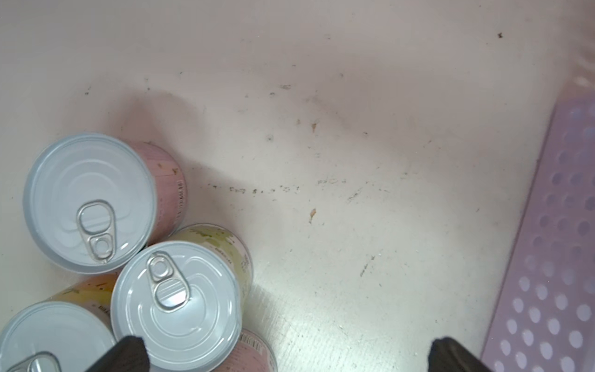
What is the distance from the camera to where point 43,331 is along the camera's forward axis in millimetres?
174

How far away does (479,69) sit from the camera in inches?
9.60

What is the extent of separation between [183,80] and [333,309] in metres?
0.200

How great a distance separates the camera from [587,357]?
0.555ft

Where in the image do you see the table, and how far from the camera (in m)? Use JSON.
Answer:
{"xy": [322, 49], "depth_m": 0.236}

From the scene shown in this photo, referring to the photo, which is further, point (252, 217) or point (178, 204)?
point (252, 217)

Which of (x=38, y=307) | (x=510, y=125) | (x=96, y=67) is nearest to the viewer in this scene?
(x=38, y=307)

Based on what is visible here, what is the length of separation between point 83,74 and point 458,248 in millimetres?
311

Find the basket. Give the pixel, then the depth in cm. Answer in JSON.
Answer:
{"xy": [564, 243], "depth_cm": 20.4}

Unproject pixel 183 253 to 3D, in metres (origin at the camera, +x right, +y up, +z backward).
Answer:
(-0.065, -0.036, -0.177)

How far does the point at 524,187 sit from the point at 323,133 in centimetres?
16.1

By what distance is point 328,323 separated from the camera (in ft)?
0.801

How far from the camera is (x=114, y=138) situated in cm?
17.2

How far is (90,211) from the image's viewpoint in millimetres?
173

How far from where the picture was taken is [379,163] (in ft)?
0.794

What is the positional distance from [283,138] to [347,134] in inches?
1.91

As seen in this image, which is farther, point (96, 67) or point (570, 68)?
point (570, 68)

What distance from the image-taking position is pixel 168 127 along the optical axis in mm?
232

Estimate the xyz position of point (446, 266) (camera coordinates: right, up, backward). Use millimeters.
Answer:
(114, -58, -248)
